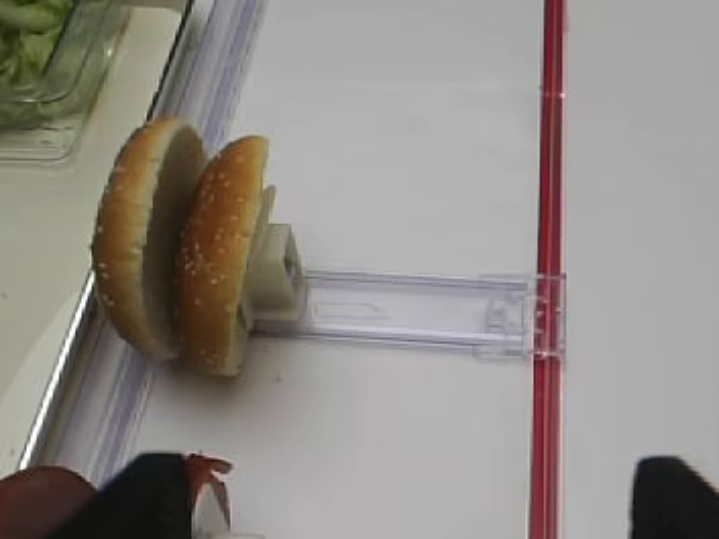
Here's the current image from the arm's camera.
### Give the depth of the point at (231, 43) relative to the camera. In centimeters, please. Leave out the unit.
52.7

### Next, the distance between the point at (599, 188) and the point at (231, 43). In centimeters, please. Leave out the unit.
21.0

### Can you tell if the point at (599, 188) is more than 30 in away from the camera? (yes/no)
no

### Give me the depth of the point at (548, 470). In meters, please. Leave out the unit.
0.367

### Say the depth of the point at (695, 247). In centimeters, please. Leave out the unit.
42.5

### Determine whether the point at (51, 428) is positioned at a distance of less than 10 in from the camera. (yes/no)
no

